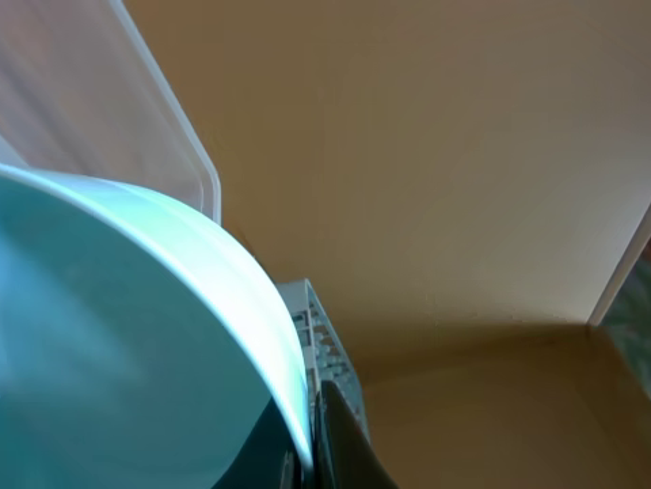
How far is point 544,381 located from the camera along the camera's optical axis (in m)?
1.179

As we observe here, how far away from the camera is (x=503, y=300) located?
3.441 feet

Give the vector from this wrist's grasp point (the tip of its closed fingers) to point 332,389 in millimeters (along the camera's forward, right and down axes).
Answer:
(-9, 5, -6)

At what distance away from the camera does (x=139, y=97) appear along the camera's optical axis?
0.327m

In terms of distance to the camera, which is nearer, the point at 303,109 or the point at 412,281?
the point at 303,109

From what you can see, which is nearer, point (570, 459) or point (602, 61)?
point (602, 61)

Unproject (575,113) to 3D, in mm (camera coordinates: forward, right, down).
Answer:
(680, 382, -200)

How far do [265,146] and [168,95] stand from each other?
1.042 feet

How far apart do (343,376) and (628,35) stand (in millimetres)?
773

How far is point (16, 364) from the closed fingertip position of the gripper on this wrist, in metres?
0.085

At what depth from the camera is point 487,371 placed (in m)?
1.223

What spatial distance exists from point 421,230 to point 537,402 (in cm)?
65.6

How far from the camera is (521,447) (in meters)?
1.101

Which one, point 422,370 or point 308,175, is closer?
point 308,175

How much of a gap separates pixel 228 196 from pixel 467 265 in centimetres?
51.9

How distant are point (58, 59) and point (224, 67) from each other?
276mm

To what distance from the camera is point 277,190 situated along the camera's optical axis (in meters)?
0.718

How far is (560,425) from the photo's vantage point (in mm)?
1111

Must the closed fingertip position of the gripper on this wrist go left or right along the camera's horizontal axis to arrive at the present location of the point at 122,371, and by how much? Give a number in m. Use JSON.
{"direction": "left", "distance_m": 0.055}

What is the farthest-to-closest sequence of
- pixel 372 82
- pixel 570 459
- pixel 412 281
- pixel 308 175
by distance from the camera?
pixel 570 459 > pixel 412 281 > pixel 308 175 > pixel 372 82

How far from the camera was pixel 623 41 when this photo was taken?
601 millimetres

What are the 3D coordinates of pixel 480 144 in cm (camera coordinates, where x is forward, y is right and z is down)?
(70.1, 24.4, -15.7)

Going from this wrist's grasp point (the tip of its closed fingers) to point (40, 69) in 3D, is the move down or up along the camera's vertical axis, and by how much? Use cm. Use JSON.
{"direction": "up", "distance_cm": 15.7}

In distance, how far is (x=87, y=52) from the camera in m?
0.298

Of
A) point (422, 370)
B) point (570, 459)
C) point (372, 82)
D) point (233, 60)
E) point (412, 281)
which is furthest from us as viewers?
point (422, 370)

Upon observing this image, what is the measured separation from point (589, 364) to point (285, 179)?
3.249 ft

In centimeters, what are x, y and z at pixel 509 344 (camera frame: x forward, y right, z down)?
(120.2, 49.6, 27.0)
